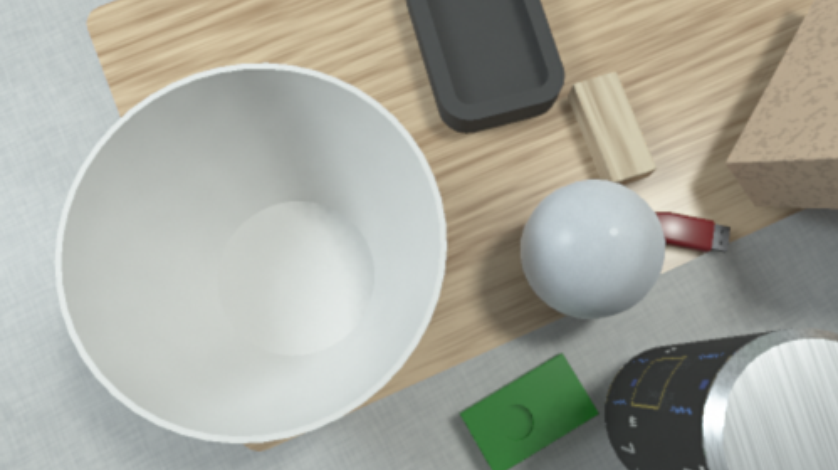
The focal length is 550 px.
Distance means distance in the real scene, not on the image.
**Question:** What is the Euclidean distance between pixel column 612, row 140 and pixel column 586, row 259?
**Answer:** 97mm.

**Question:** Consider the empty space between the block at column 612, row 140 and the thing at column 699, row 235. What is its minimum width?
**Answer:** 20mm.

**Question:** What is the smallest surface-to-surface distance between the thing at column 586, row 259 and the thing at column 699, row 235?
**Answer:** 19mm.

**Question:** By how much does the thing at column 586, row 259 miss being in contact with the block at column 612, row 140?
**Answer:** 17mm.

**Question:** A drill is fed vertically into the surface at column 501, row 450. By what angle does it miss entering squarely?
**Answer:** 0°.

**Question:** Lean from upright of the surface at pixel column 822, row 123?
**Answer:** 34°.

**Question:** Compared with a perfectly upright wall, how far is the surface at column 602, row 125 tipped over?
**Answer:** 89°.

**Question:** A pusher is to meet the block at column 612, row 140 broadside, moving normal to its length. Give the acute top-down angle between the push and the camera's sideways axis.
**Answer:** 15°.

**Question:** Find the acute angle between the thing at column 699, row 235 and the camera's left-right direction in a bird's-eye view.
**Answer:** 12°.

